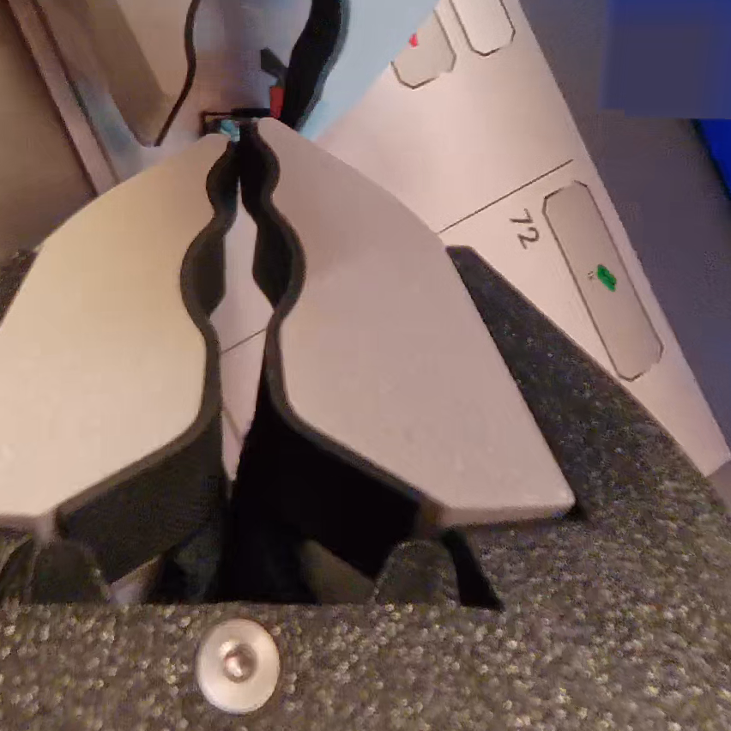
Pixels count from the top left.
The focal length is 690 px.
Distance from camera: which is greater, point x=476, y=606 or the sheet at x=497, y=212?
The sheet at x=497, y=212 is the more distant one.
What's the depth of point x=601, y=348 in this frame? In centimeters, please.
Roughly 20 cm.
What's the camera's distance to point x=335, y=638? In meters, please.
It's roughly 0.06 m from the lens.
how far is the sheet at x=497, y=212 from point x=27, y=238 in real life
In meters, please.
They're about 0.12 m apart.
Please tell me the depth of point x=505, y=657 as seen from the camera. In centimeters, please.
Depth: 6 cm.
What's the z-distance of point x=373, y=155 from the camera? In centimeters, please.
About 17 cm from the camera.
